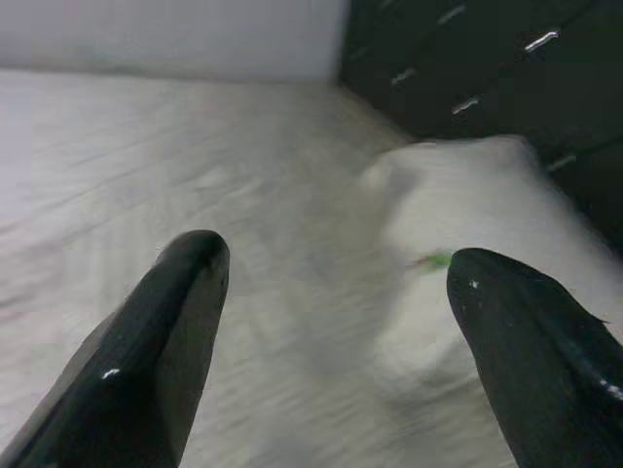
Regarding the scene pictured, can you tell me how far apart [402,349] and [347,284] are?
0.583 feet

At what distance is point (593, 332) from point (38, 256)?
661 millimetres

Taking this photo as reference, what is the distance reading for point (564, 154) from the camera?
766 mm

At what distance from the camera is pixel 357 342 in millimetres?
534

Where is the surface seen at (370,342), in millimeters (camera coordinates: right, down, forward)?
(75, 145, 538)

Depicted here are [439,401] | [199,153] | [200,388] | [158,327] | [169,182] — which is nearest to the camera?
[158,327]

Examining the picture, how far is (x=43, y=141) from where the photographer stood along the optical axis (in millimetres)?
823

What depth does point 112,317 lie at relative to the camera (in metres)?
0.067

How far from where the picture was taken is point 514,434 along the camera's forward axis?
0.243 ft

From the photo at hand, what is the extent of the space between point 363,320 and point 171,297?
521 millimetres

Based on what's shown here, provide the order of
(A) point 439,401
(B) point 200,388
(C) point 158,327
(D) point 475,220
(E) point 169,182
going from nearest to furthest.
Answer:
(C) point 158,327 → (B) point 200,388 → (A) point 439,401 → (D) point 475,220 → (E) point 169,182

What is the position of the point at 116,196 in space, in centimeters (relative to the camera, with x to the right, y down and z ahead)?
(-35.6, -7.0, 70.8)

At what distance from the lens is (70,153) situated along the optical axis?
80.7 cm

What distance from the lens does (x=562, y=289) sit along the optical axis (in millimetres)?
75

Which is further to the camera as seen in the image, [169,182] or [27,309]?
[169,182]

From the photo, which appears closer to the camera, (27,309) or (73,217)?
(27,309)

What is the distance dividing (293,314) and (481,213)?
11.85 inches

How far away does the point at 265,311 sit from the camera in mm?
548

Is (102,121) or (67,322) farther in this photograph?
(102,121)

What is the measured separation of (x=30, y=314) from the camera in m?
0.483

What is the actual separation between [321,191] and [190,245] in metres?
0.766

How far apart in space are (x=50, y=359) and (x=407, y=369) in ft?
1.321

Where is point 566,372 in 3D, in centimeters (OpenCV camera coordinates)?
(3.9, 2.1, 6.1)
